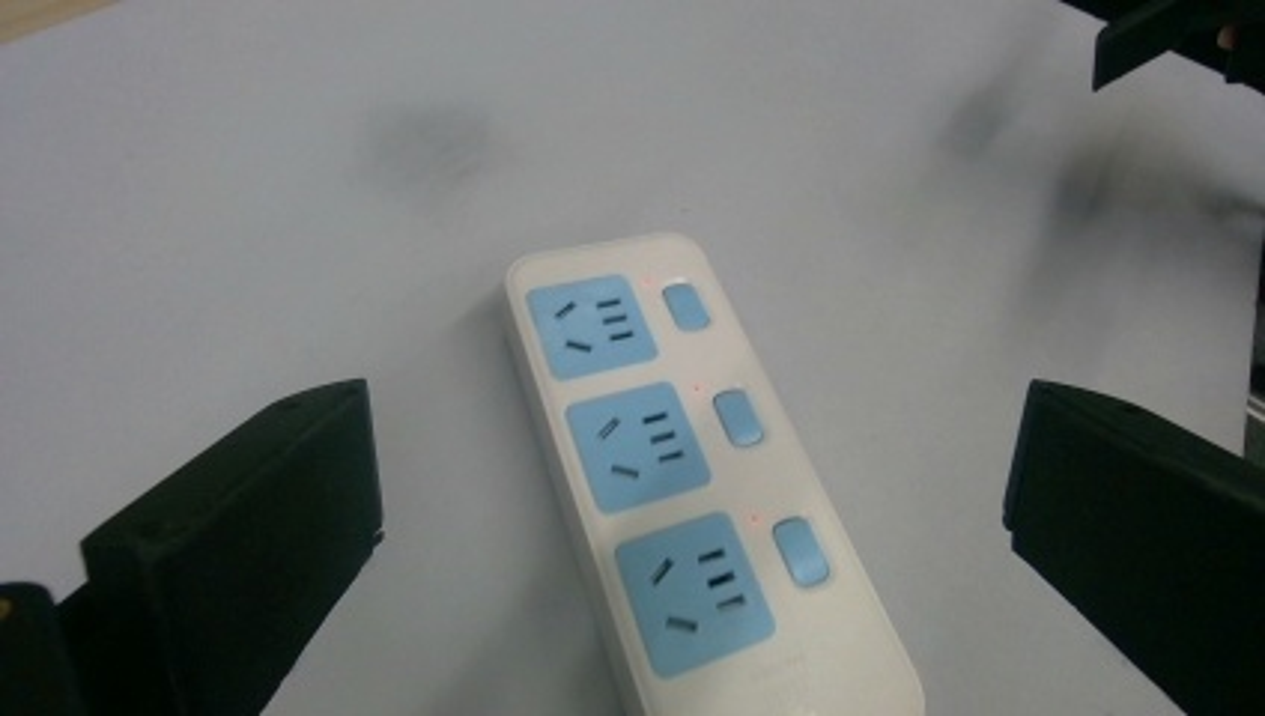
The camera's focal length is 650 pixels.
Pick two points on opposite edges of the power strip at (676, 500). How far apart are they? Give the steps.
Real size ≈ 7.2 cm
Edges: (570, 535), (806, 459)
Size in pixels = √((806 - 570)² + (535 - 459)²) = 248 px
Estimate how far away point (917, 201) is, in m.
0.305
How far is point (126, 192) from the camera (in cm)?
23.7
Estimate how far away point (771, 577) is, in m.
0.172
